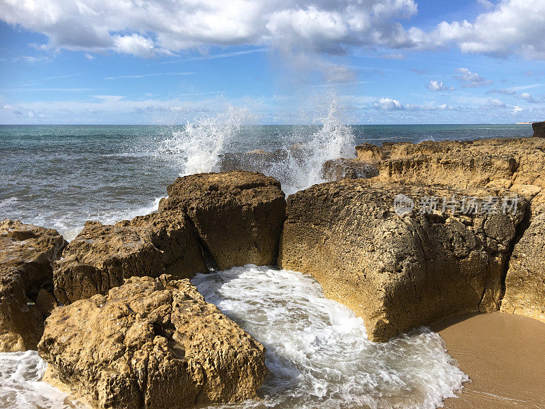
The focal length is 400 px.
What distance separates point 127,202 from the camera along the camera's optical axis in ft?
31.6

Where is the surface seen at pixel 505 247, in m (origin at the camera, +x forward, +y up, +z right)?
(3.65, -0.39, 2.13)

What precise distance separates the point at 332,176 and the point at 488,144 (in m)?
3.69

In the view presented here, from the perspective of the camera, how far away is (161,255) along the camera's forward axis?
3676 millimetres

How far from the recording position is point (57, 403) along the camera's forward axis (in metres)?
2.51

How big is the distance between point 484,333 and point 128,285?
294cm

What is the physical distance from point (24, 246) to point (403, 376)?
3583 mm

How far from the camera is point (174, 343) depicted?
2.63 m

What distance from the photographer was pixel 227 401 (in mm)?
2480

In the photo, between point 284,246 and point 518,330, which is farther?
point 284,246

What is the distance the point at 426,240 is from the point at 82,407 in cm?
286

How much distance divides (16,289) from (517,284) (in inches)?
171

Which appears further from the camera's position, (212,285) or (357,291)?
(212,285)

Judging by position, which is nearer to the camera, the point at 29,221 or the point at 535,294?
the point at 535,294

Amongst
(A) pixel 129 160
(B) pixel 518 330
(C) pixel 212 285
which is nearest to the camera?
(B) pixel 518 330

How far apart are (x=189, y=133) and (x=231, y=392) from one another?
14.6 metres

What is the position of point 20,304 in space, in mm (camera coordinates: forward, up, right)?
(3279, -819, -2072)

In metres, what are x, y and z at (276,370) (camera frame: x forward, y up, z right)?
(2.83, -1.18, 0.03)

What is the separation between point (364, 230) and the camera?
3.59 metres

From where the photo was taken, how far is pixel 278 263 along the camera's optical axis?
4598 millimetres

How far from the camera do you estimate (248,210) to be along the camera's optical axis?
449 centimetres

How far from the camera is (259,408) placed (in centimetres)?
246

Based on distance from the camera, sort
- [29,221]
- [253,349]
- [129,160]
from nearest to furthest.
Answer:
[253,349], [29,221], [129,160]
